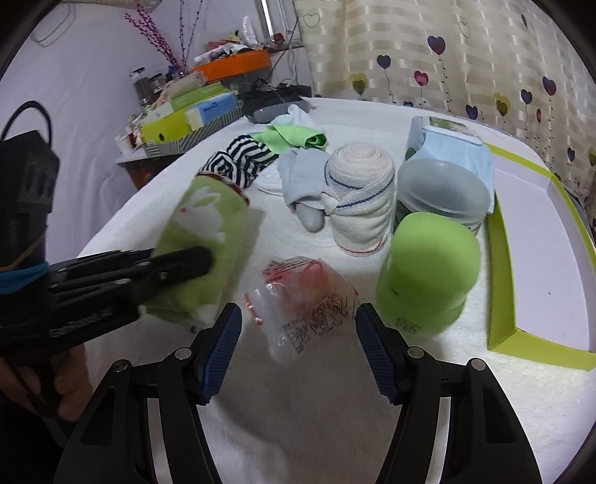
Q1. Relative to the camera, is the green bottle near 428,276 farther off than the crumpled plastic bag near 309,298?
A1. no

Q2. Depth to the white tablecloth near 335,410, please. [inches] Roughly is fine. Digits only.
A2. 4

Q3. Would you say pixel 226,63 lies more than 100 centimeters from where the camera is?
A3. no

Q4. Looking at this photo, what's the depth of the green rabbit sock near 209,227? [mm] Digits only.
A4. 145

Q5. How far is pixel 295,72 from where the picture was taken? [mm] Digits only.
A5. 659

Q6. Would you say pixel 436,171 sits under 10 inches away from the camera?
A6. yes

